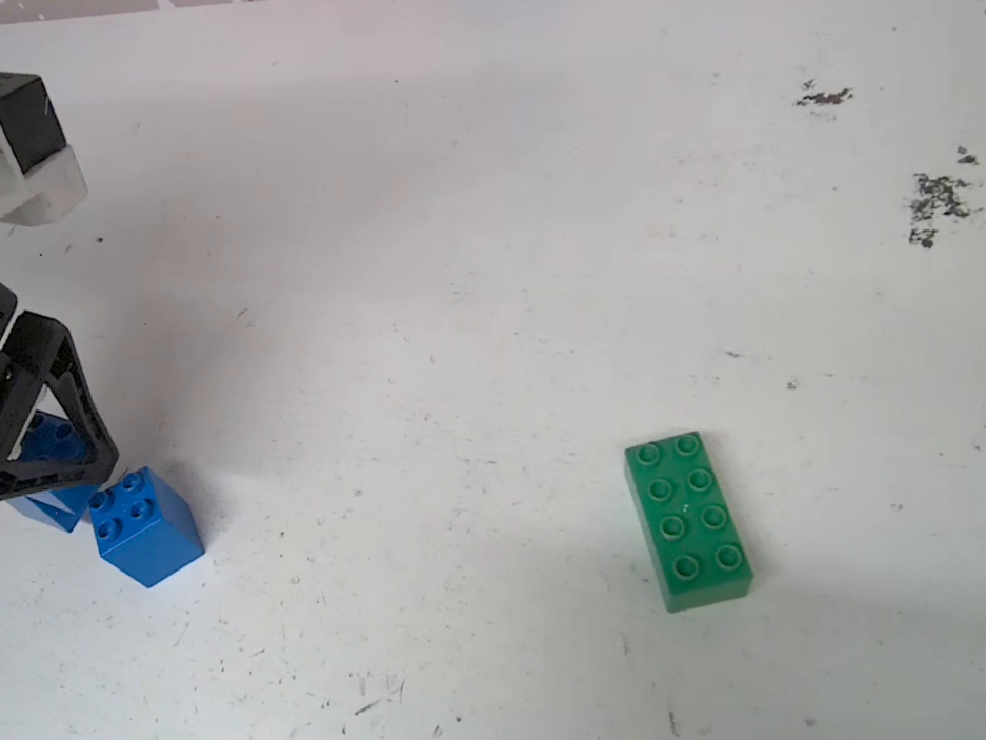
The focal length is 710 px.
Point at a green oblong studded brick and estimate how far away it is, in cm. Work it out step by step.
Pixel: (678, 495)
Endpoints: (664, 439), (713, 602)
Apparent size = sqrt((713 - 664)^2 + (602 - 439)^2) = 170 px
Real size: about 6.6 cm
Distance from the camera = focal length * real size / apparent size = 710 * 6.6 / 170 = 27.6 cm
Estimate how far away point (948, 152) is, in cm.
36.3
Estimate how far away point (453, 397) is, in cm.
36.0
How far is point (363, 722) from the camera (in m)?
0.29
